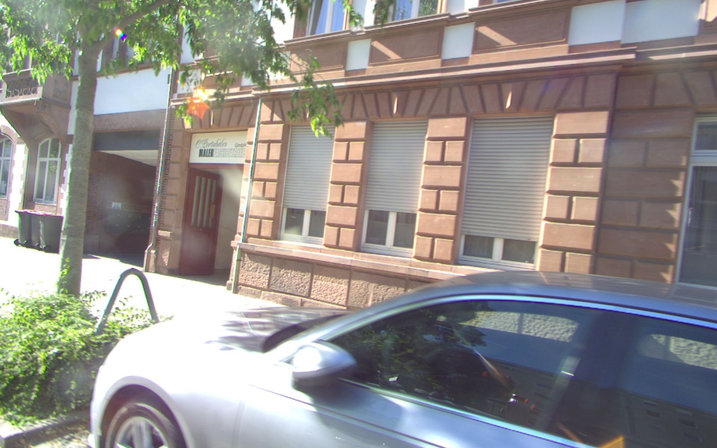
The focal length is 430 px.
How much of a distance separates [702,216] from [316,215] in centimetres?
632

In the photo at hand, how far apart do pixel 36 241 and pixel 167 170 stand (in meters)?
5.17

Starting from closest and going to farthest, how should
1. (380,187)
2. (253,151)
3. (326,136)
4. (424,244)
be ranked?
(326,136), (424,244), (380,187), (253,151)

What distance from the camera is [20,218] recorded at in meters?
14.4

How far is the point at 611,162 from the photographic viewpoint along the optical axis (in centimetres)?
602

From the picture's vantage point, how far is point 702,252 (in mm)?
6083

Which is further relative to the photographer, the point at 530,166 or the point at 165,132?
the point at 165,132

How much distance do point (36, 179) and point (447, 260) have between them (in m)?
14.8

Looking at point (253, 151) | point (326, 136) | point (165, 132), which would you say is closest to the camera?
point (326, 136)

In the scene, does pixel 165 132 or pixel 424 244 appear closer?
pixel 424 244

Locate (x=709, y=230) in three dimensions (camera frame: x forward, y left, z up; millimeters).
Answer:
(6049, -4771, -101)

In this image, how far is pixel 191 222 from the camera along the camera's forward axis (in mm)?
10693

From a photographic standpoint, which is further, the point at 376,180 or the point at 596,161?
the point at 376,180

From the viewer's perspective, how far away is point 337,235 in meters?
7.88

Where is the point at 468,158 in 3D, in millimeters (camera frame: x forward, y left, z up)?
(6965, -1743, 992)

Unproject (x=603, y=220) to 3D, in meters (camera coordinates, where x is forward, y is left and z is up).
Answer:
(5.99, -3.32, 0.05)

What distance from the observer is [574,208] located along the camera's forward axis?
6.10 m

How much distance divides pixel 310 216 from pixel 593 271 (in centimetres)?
494

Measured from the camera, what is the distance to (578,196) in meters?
6.07

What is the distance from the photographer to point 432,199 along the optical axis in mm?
7048

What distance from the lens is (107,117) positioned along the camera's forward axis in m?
12.0

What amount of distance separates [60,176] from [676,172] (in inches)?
607

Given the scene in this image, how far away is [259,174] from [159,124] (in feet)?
12.7
